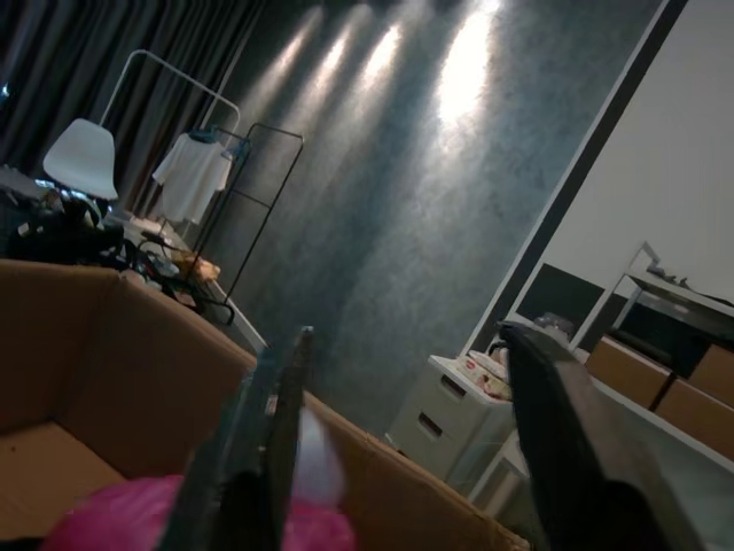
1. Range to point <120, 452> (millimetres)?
~859 mm
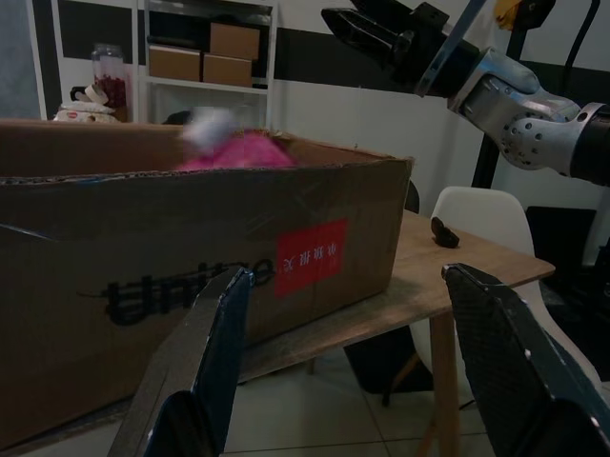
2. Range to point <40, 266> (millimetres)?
~218 mm
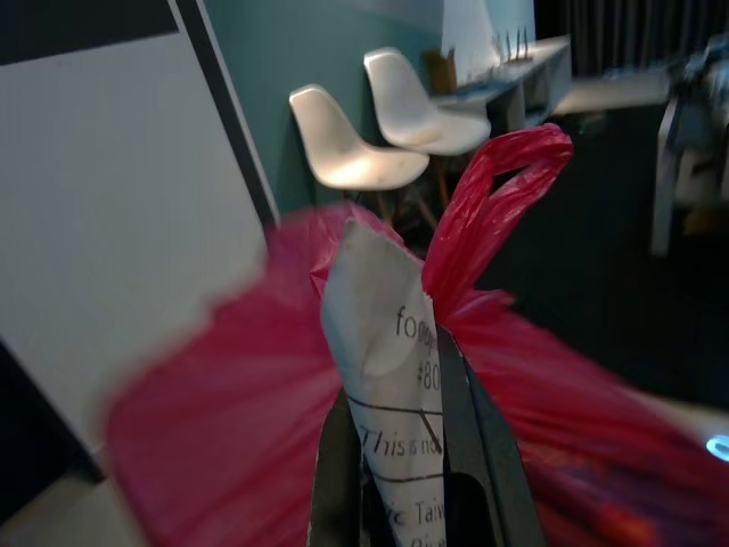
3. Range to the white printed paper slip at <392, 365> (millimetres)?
~68 mm
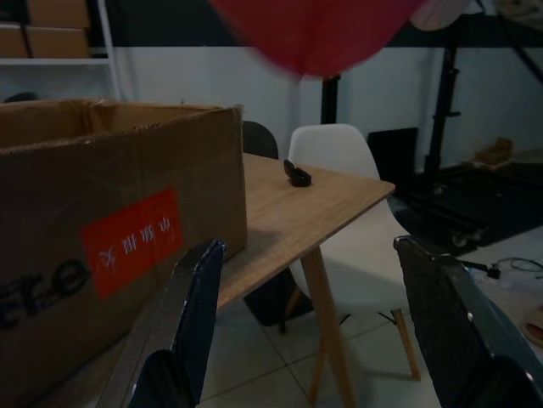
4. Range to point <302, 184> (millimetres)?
~699 mm
